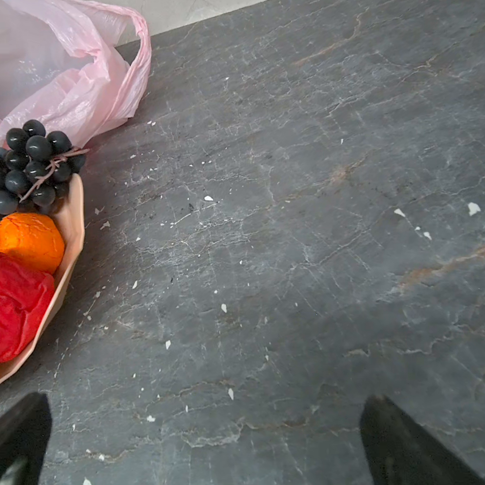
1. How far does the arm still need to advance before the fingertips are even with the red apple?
About 11cm.
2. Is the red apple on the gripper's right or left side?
Left.
